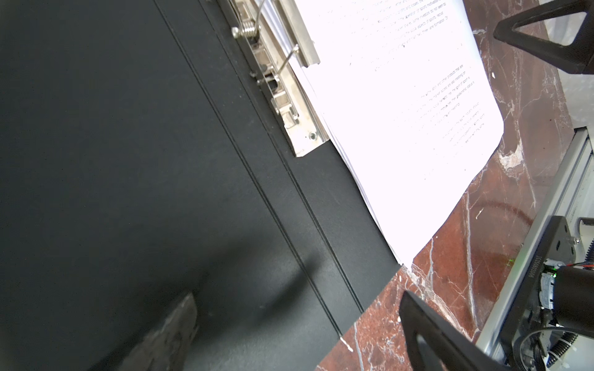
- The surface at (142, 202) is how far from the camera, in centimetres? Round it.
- 9 cm
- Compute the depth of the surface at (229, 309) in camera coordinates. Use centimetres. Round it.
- 10 cm
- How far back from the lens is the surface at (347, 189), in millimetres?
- 139 mm
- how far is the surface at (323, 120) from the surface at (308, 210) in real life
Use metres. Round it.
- 0.05 m
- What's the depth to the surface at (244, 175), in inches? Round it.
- 4 in
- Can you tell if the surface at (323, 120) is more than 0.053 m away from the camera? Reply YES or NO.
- YES
